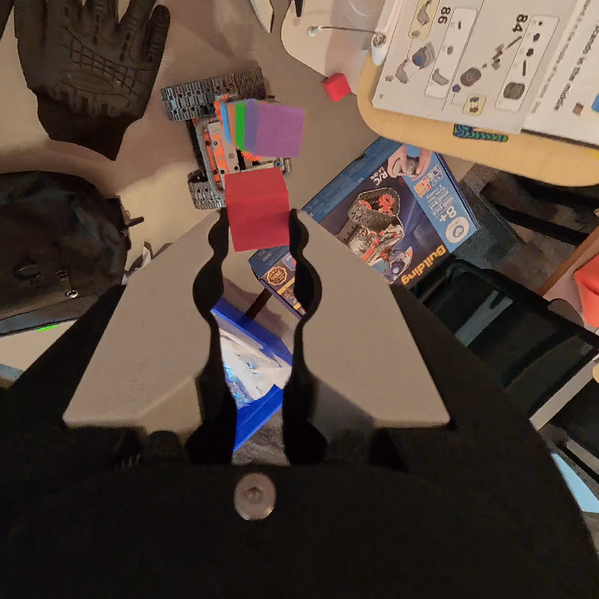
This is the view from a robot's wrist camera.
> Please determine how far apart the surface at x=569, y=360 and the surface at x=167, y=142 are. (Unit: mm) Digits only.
1224
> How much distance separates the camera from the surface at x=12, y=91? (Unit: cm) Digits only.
34.5
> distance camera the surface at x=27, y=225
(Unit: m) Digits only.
0.385
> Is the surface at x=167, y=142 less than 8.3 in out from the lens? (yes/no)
no
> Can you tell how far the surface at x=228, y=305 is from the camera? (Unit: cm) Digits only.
57.5
